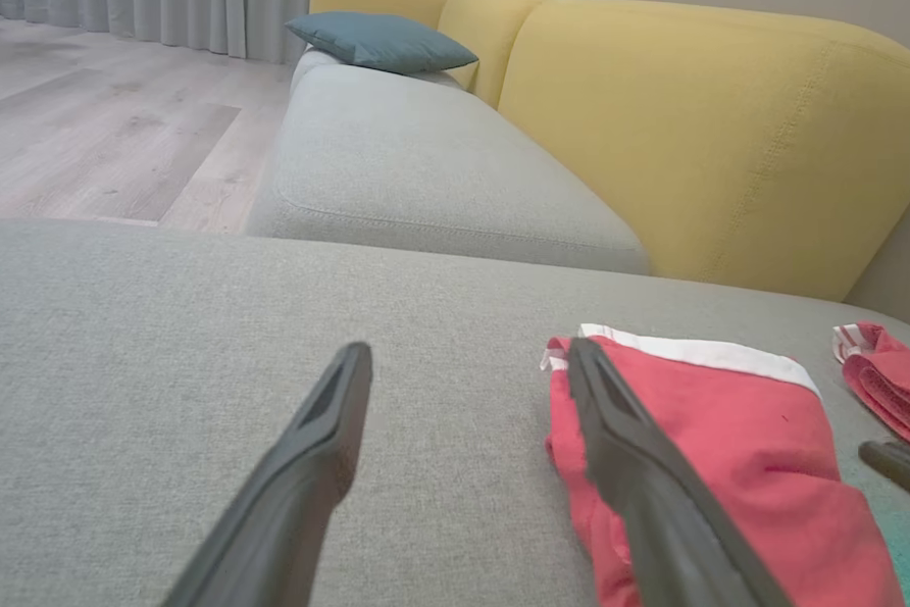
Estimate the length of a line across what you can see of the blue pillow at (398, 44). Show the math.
Actual size ≈ 66.3 cm
Edges: (287, 23), (477, 59)
Size in the image = √((477 − 287)² + (59 − 23)²) = 193 px
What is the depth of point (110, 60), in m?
2.411
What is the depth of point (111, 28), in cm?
298.7
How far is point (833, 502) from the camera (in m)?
0.207
